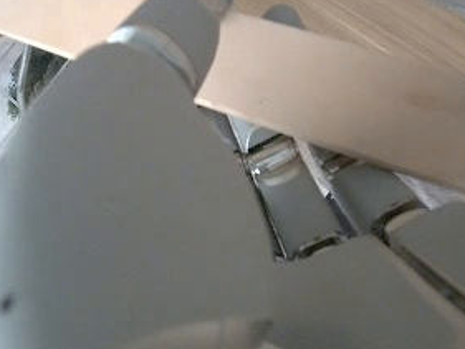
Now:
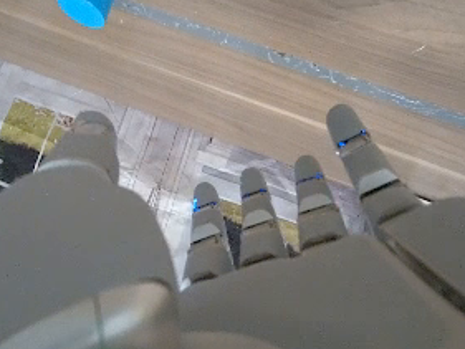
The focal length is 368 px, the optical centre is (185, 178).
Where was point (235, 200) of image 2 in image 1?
hidden
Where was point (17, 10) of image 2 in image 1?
out of view
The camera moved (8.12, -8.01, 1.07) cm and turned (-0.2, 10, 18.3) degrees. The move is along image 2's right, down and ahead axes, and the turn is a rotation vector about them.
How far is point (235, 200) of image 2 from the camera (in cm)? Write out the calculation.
Same point in image 1: hidden, so can't triangulate
Depth ≈ 56.6 cm
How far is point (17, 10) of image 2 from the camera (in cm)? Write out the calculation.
Same point in image 1: out of view, so can't triangulate
Depth ≈ 41.4 cm
